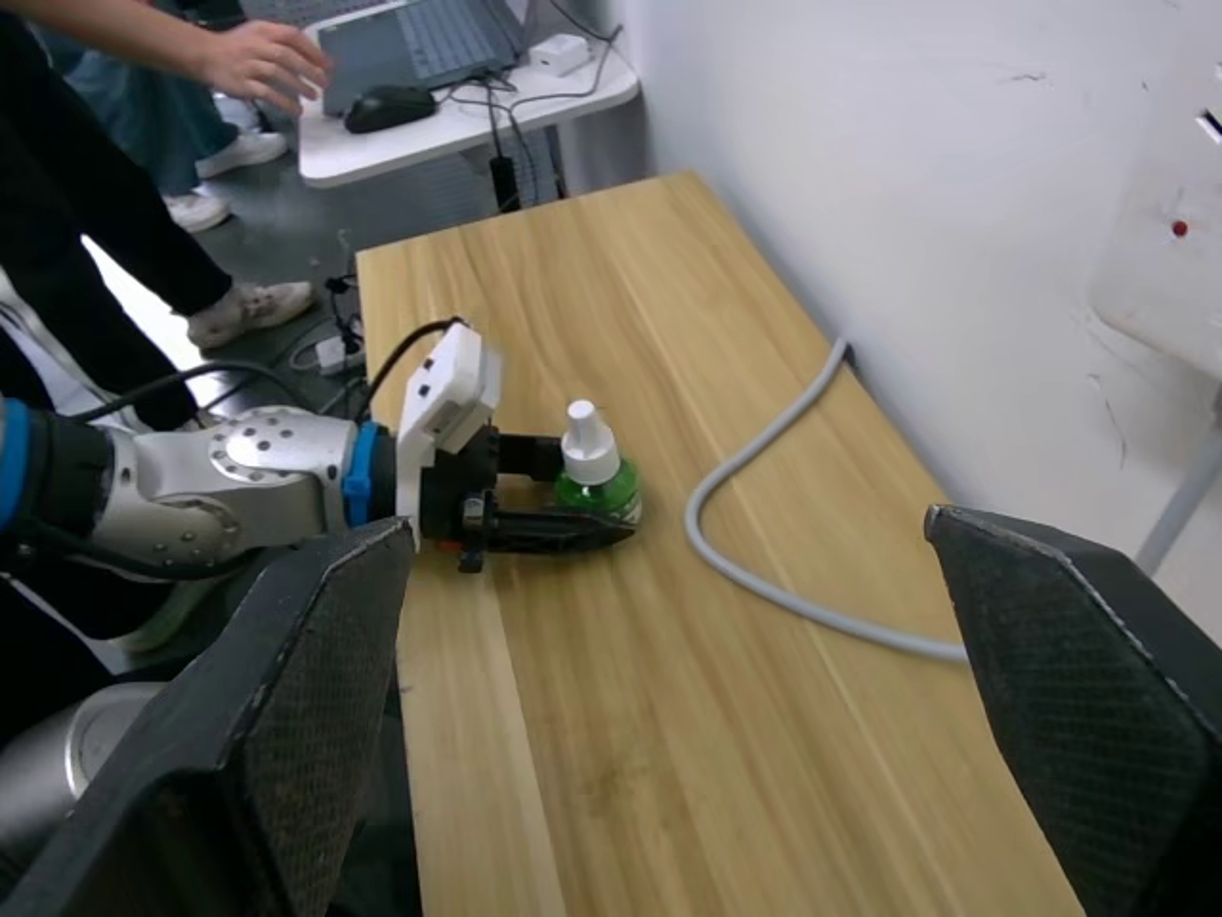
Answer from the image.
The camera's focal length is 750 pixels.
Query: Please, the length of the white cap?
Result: 1.6 inches
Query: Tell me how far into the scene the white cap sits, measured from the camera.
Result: 14.6 inches
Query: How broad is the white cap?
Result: 1.1 inches
